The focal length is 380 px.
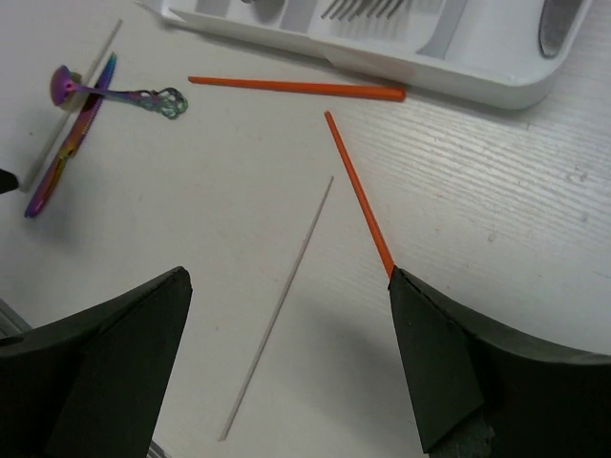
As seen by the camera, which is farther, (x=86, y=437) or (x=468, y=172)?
(x=468, y=172)

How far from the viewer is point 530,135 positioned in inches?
8.37

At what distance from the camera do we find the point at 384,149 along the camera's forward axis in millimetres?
250

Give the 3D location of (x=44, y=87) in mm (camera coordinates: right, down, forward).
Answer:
(-296, -167, 418)

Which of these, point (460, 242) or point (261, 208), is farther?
point (261, 208)

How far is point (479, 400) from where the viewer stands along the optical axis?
7.4 cm

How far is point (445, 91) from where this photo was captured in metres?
0.224

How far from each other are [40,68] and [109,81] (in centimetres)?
12.6

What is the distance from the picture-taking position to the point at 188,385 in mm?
326

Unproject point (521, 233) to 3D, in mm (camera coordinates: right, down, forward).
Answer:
(125, -1, 214)

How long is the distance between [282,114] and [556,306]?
0.720 ft

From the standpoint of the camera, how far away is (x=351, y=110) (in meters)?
0.259

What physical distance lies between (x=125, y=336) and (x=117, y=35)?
376 millimetres

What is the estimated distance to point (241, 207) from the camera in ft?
0.987

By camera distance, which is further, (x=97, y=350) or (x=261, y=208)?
(x=261, y=208)

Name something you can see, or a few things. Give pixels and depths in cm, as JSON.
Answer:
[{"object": "white divided tray", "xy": [476, 77], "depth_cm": 18.6}, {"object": "pale chopstick", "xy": [276, 313], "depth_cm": 28.7}]

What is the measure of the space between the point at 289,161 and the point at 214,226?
8.6cm

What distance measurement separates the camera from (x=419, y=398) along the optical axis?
0.369 ft
